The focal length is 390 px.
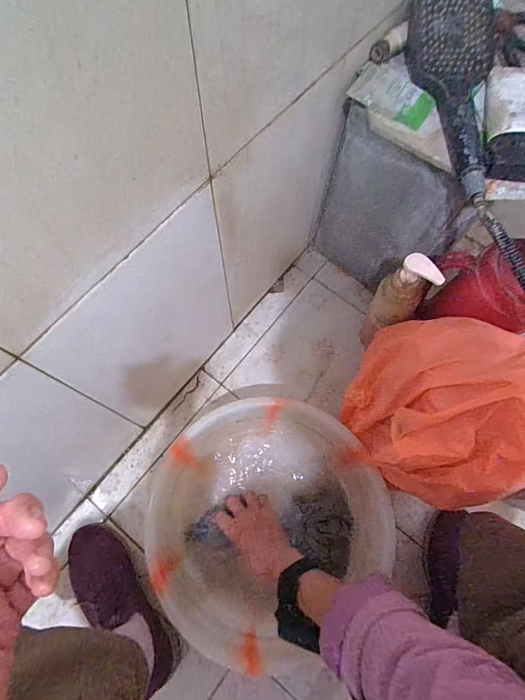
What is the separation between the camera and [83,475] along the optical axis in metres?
0.64

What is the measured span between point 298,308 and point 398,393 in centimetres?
32.5

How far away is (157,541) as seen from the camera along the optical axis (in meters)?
0.55

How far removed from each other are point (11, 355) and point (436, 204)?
0.53 m

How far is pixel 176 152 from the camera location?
0.33 metres

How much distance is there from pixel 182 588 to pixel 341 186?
65.9 centimetres

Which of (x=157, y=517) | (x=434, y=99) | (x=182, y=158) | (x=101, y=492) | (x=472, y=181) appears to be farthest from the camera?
(x=101, y=492)

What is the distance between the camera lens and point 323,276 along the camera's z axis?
79.6cm

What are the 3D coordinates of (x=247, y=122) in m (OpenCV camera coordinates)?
(-0.015, -0.229, 0.385)

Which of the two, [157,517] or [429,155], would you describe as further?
[157,517]

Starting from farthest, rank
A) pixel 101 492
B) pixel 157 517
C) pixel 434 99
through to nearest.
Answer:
pixel 101 492, pixel 157 517, pixel 434 99

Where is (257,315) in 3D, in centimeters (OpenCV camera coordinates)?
(-1.1, -6.9, 76.6)

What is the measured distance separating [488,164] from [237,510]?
0.56 metres

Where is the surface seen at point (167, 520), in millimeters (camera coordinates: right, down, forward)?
(-140, 252, 575)

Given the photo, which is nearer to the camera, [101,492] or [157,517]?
[157,517]

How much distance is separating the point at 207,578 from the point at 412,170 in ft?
2.13

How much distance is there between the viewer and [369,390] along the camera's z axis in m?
0.56

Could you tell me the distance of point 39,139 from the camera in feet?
0.74

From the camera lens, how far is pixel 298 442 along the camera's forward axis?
0.66m

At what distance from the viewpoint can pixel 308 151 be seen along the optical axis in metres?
0.55

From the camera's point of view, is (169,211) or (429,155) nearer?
(169,211)

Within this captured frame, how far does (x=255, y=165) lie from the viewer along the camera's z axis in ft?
1.48

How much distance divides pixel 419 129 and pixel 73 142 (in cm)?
41.2
